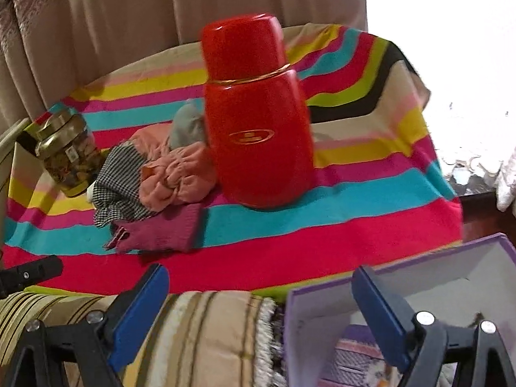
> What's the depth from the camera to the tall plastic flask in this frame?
From the viewpoint of this photo, the tall plastic flask is 24.4 centimeters away.
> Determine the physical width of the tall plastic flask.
To fit around the tall plastic flask, the fingers should spread 11.4 centimeters.
